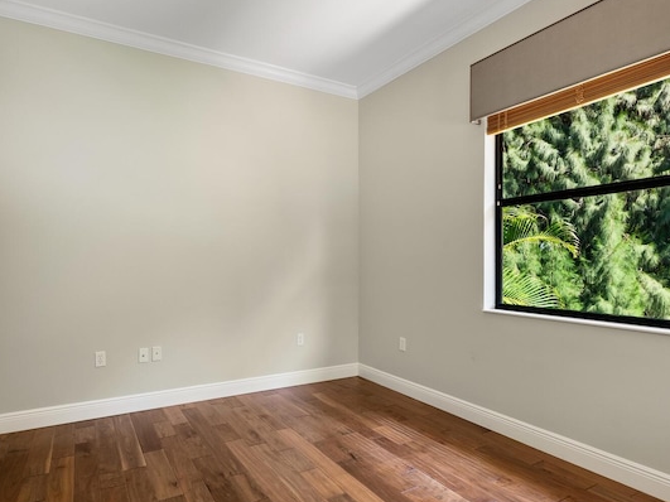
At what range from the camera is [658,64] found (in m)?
2.13

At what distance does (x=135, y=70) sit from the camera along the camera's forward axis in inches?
122

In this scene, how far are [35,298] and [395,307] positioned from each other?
2728 mm

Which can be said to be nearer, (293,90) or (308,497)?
(308,497)

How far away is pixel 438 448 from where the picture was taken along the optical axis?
8.50ft

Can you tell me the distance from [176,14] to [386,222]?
228cm

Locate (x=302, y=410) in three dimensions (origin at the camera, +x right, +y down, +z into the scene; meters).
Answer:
(-0.25, 1.21, 3.17)

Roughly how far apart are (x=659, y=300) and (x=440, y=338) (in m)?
1.39

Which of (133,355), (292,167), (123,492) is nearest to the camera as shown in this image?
(123,492)

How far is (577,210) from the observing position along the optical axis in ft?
8.40

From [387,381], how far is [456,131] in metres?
2.16

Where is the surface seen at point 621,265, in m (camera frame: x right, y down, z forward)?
(1.54, 0.08, 2.37)

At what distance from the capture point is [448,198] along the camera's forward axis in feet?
10.5

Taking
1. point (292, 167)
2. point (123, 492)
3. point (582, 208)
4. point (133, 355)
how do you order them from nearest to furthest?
1. point (123, 492)
2. point (582, 208)
3. point (133, 355)
4. point (292, 167)

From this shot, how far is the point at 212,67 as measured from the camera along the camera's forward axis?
3440 millimetres

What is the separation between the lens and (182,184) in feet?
10.8

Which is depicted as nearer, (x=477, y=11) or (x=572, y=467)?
(x=572, y=467)

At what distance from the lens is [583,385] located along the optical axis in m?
2.39

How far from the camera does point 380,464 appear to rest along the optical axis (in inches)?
93.3

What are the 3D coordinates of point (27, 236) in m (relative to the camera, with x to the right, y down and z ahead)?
(-2.06, -0.10, 2.71)

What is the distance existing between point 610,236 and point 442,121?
4.66 ft

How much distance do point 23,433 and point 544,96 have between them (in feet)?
12.8

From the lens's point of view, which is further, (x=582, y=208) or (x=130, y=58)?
(x=130, y=58)
